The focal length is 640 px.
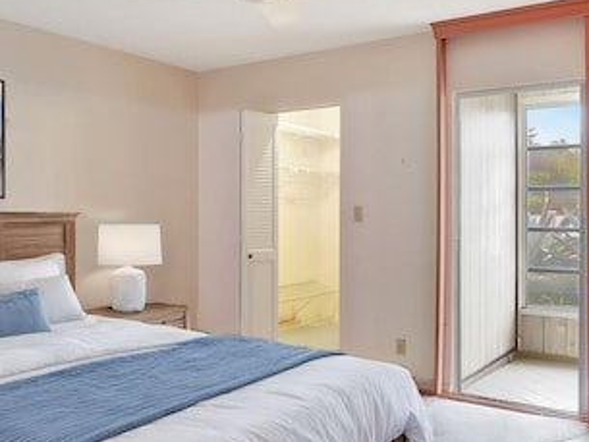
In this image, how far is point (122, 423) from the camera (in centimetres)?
208

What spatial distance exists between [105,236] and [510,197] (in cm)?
337

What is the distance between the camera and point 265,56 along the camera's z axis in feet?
16.9

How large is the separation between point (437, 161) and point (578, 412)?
1.80 meters

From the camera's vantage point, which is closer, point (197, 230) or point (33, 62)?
point (33, 62)

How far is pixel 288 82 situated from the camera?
515 cm

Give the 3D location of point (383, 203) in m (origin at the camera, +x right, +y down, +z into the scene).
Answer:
(0.65, -0.13, 4.70)

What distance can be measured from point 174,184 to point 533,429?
3274 mm

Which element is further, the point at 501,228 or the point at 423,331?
the point at 501,228

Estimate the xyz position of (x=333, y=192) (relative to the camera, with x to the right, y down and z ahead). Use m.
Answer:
(0.45, -0.35, 7.60)

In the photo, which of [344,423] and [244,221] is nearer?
[344,423]

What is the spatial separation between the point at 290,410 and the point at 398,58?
303 centimetres

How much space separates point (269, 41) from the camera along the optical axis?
4.67m

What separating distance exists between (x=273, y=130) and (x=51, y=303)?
2.44m

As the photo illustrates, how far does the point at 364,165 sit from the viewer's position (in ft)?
15.7

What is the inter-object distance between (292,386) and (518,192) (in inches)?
149

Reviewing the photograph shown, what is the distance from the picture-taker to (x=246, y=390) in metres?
2.52

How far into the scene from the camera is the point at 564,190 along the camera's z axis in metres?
5.62

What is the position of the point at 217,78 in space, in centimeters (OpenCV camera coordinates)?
(-68, -125, 554)

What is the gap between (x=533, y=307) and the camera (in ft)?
19.1

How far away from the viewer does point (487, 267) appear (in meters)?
5.06

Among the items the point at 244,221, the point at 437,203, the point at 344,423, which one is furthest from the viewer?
the point at 244,221

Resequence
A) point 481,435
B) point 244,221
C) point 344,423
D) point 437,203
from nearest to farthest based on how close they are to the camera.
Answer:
point 344,423, point 481,435, point 437,203, point 244,221
